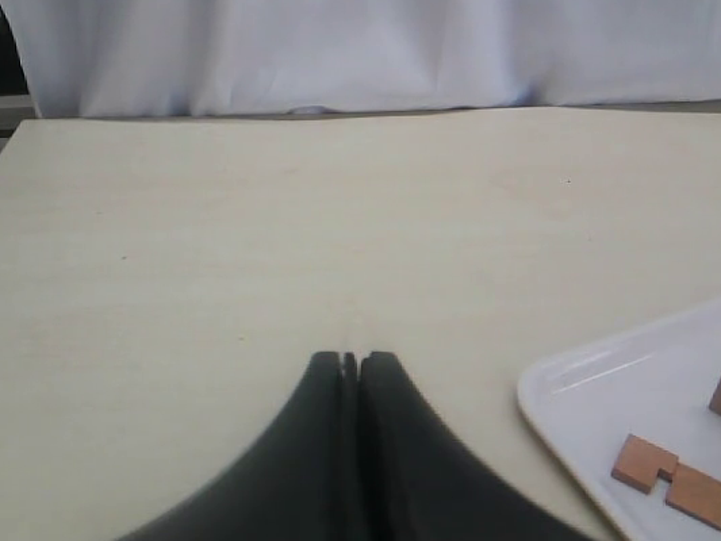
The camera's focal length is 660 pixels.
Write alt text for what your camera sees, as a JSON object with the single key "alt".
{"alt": "A dark gripper over a pale wooden table, with brown blocky pieces on a white tray at the lower right."}
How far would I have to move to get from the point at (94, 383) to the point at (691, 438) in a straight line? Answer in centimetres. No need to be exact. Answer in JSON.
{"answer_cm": 32}
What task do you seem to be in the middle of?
I seem to be about to handle the brown pieces on the white tray, though nothing is clearly under way yet.
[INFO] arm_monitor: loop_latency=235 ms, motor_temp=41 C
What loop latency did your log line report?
235 ms
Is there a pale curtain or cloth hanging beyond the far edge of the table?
Yes, there is.
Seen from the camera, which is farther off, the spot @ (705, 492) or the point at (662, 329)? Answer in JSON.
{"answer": "point at (662, 329)"}
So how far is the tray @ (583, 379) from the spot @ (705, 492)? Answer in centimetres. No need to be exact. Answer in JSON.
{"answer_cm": 8}
